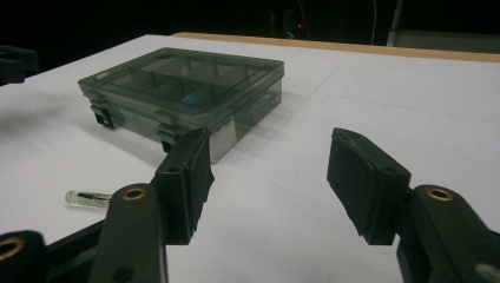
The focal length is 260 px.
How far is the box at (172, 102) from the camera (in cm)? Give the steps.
Real size ≈ 20.6 cm
Edge pixels: (83, 92), (267, 113)
Size in pixels = √((267 - 83)² + (113 - 92)²) = 185 px
Depth = focal length × real size / size in pixels = 260 × 20.6 / 185 = 29.0 cm
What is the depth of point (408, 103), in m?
0.27
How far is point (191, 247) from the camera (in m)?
0.16
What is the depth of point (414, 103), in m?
0.27
